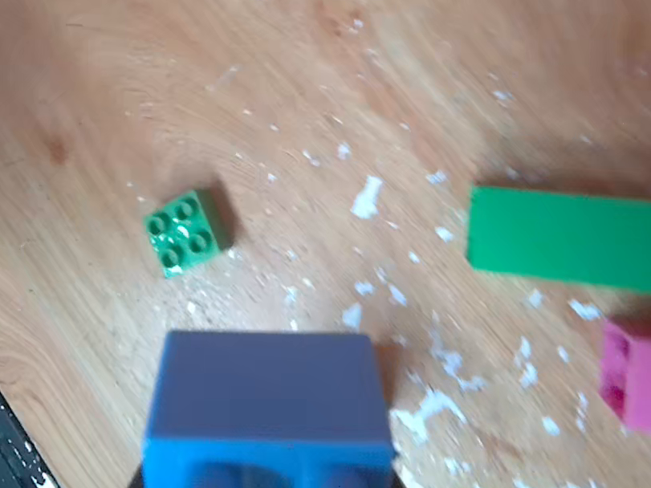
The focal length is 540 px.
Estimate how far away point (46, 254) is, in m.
0.306
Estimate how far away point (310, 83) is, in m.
0.265
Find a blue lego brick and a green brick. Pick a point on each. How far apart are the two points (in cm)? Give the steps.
Blue lego brick: pixel (267, 453), depth ≈ 6.5 cm
Green brick: pixel (610, 241), depth ≈ 20.3 cm
Difference across the image ≈ 12.9 cm
Depth difference = 20.3 - 6.5 = 13.8 cm
Straight-line distance = √(difference across the image² + depth difference²) = √(12.9² + 13.8²) = 18.9 cm
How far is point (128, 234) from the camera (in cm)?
29.2
